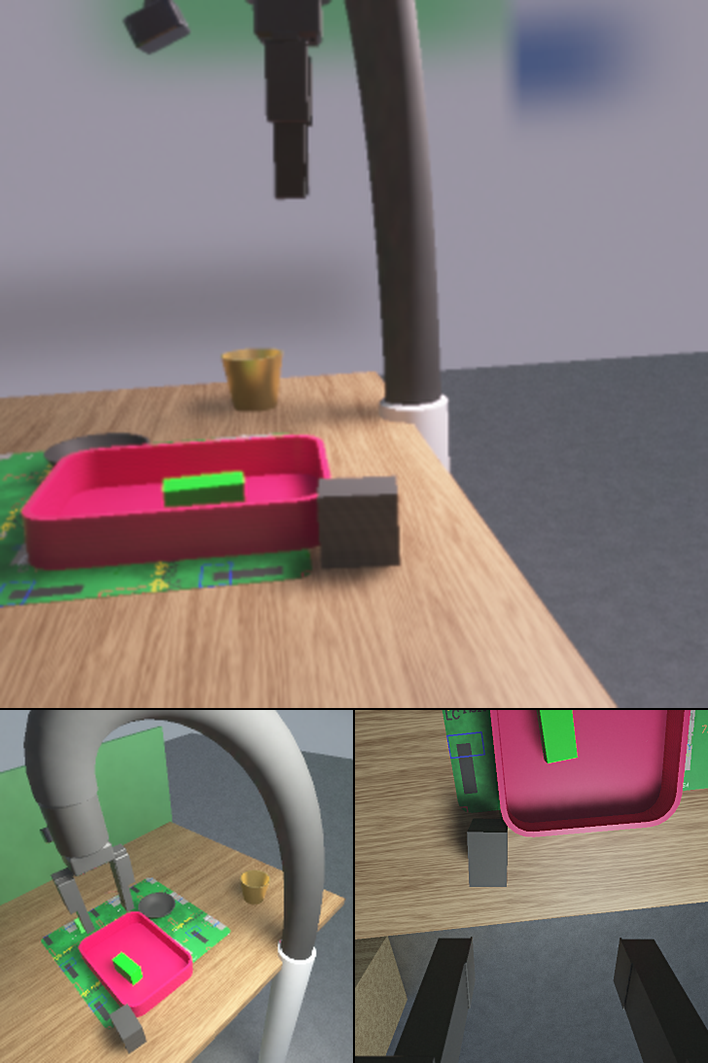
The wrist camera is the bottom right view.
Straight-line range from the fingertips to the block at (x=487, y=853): 0.24 m.
